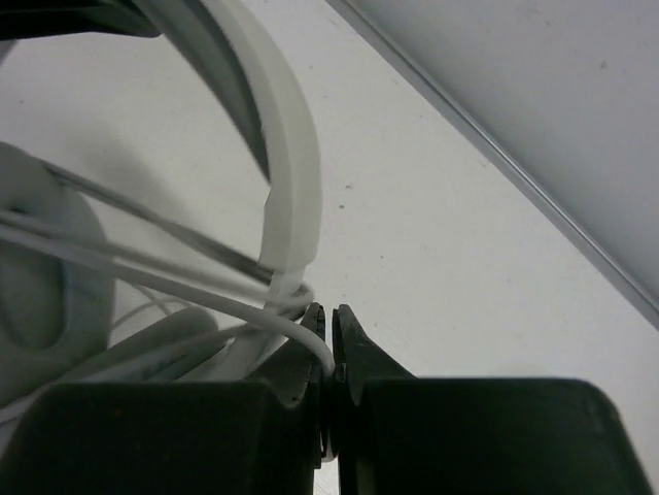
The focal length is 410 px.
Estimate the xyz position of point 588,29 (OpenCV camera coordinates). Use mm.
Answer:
(275, -239, 434)

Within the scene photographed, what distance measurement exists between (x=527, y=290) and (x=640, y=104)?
0.787ft

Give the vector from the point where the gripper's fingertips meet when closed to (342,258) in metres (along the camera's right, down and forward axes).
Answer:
(0.010, -0.015, 0.278)

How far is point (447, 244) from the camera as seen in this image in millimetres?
471

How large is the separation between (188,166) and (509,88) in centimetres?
41.5

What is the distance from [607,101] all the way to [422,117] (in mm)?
210

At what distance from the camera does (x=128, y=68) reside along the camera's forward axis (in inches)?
16.52

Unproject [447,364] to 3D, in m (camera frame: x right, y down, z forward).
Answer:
(0.119, 0.120, 0.425)

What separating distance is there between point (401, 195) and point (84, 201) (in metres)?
0.32

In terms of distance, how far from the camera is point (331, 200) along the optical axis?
443mm

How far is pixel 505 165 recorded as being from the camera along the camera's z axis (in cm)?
55.6

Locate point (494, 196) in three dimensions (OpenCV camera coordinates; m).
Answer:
(0.205, -0.069, 0.516)

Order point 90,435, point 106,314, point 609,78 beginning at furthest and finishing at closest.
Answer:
point 609,78 > point 106,314 > point 90,435

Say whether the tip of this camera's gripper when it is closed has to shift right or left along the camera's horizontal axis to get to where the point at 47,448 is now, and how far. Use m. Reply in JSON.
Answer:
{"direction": "left", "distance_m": 0.020}

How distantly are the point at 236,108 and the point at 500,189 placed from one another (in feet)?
1.54

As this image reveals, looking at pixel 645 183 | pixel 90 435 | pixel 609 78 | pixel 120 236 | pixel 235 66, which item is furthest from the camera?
pixel 645 183

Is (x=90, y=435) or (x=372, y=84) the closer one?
(x=90, y=435)

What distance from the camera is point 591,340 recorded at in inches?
19.44

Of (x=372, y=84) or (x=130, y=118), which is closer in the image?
(x=130, y=118)

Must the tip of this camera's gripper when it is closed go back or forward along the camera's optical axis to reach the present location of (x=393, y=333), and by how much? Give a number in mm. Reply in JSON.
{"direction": "forward", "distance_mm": 269}

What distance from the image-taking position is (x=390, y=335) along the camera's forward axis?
41.6cm

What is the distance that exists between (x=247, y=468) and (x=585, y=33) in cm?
55.5

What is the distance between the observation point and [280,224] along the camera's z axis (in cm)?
12.7

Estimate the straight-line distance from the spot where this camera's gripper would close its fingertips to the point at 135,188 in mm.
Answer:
312

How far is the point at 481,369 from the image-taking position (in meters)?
0.44

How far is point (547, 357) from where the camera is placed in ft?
1.53
